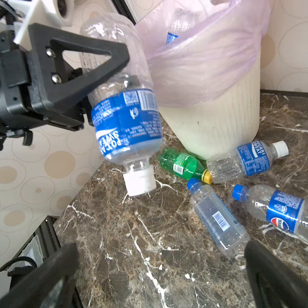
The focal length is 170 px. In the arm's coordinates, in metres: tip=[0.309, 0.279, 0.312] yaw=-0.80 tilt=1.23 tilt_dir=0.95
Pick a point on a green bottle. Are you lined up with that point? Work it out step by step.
Green bottle: pixel (181, 164)
Spot straight below the gripper: (240, 293)
Gap right in the image ≈ -0.061 m
Gap up in the image ≈ 0.237 m
Image right, in the arm's axes = (cos(yaw), sin(yaw)) = (cos(-0.80), sin(-0.80)) = (0.697, -0.717)
Image up, in the arm's axes = (-sin(yaw), cos(yaw)) = (0.717, 0.697)
Move = gap right × image right + gap up × image up = -0.061 × (0.697, -0.717) + 0.237 × (0.717, 0.697) = (0.127, 0.209) m
Goal = tip + move = (0.309, 0.279) + (0.127, 0.209) = (0.436, 0.488) m
Distance to move = √(0.127² + 0.209²) = 0.245 m
Lined up (within 0.02 m)? 0.245 ≥ 0.02, so no
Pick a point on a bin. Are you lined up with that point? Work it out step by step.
Bin: pixel (216, 125)
Spot straight below the gripper: (240, 293)
Gap right in the image ≈ 0.045 m, ignoring height (the point only appears left of the landing spot because of the viewpoint)
Gap up in the image ≈ 0.245 m
Image right, in the arm's axes = (cos(yaw), sin(yaw)) = (cos(-0.80), sin(-0.80)) = (0.697, -0.717)
Image up, in the arm's axes = (-sin(yaw), cos(yaw)) = (0.717, 0.697)
Move = gap right × image right + gap up × image up = 0.045 × (0.697, -0.717) + 0.245 × (0.717, 0.697) = (0.207, 0.138) m
Goal = tip + move = (0.309, 0.279) + (0.207, 0.138) = (0.516, 0.417) m
Distance to move = √(0.207² + 0.138²) = 0.249 m
Lined up (within 0.02 m)? 0.249 ≥ 0.02, so no
